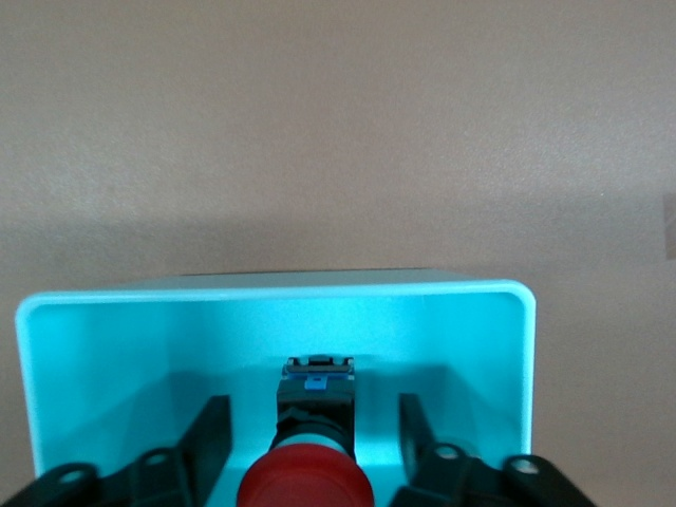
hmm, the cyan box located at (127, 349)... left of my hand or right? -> Left, that's it.
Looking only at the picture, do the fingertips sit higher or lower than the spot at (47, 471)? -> In the picture, the fingertips appear higher than the spot at (47, 471).
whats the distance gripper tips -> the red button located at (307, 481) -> Something like 2.3in.
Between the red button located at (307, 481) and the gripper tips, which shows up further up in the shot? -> In the shot, the gripper tips appear further up.
